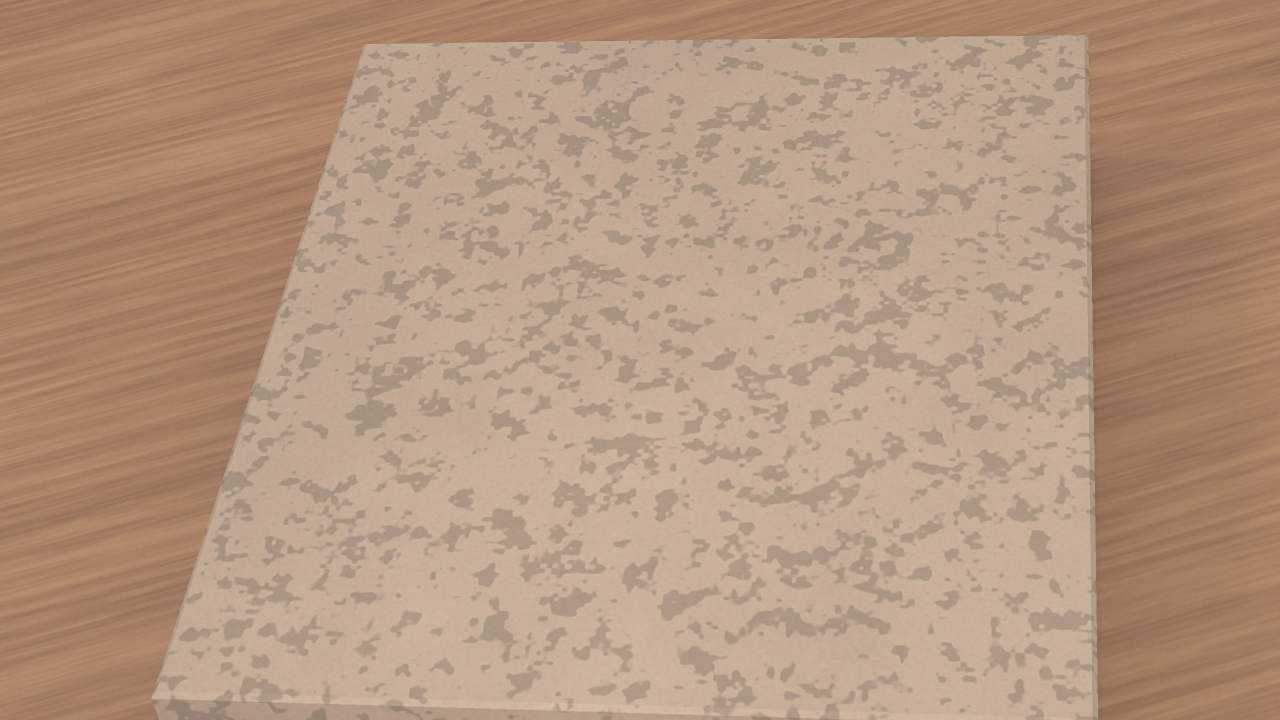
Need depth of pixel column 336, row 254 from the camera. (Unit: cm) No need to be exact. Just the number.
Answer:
45
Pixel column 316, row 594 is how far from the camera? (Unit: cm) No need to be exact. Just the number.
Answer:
39
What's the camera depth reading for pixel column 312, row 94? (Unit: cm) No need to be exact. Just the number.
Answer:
54
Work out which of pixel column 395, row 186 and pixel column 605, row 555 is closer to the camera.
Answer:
pixel column 605, row 555
